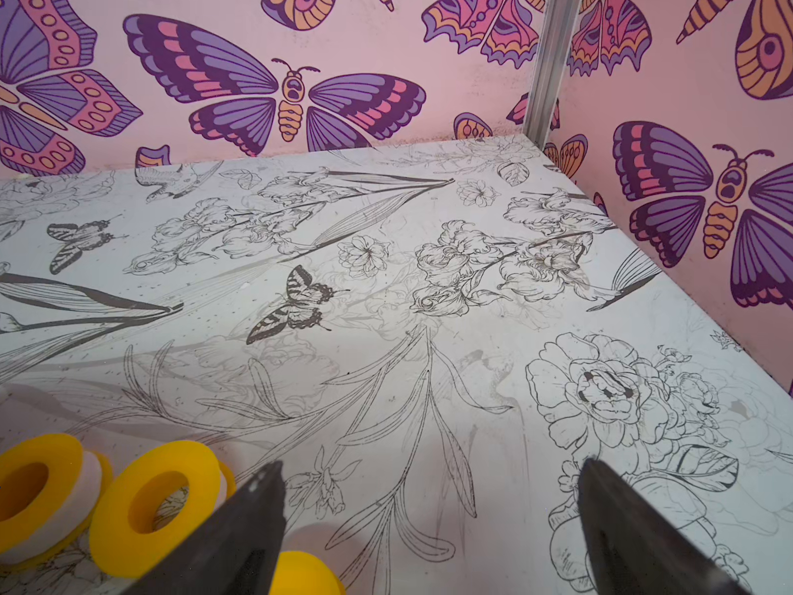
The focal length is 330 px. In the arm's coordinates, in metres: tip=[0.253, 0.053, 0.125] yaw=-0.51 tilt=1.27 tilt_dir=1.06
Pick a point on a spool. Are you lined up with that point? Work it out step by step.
Spool: at (129, 548)
Where the gripper would land if lowered straight down: (432, 569)
Offset right in the picture ≈ -0.146 m
Offset up in the picture ≈ 0.001 m
Picture right, in the arm's axes = (cos(yaw), sin(yaw)) = (cos(-0.51), sin(-0.51)) = (0.873, -0.488)
Picture up, in the arm's axes = (-sin(yaw), cos(yaw)) = (0.488, 0.873)
Move = offset right × picture right + offset up × picture up = -0.146 × (0.873, -0.488) + 0.001 × (0.488, 0.873) = (-0.127, 0.072) m
Target = tip + move = (0.253, 0.053) + (-0.127, 0.072) = (0.126, 0.125) m
Distance to move = √((-0.127)² + 0.072²) = 0.146 m
Lined up (within 0.02 m)? 0.146 ≥ 0.02, so no
